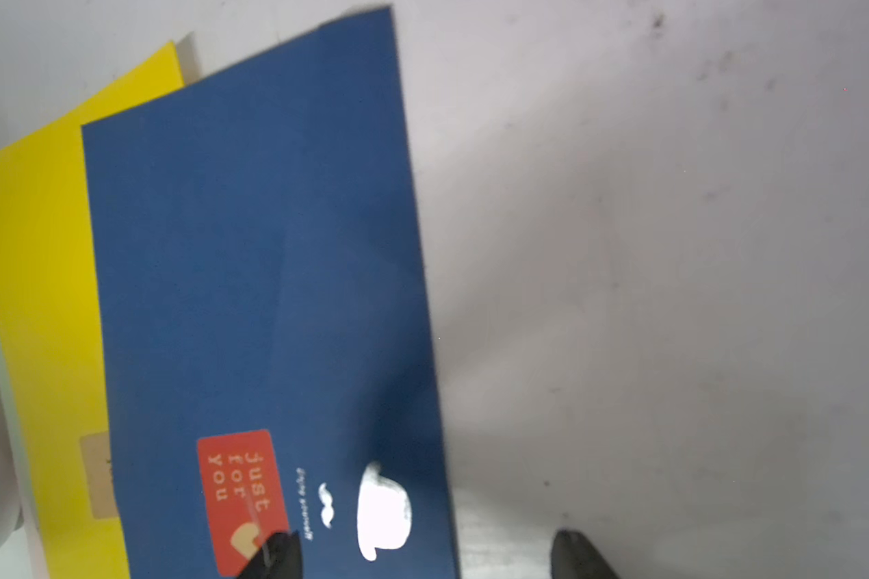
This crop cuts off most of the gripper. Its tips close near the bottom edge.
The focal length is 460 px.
> Please state the horizontal and vertical adjustment that aligns the gripper's axis with the yellow envelope.
A) 14 centimeters to the right, 5 centimeters up B) 14 centimeters to the right, 5 centimeters down C) 14 centimeters to the left, 5 centimeters up D) 14 centimeters to the left, 5 centimeters down
C)
> remaining TCP advance to the yellow envelope?
A) 10 centimeters B) 21 centimeters
A)
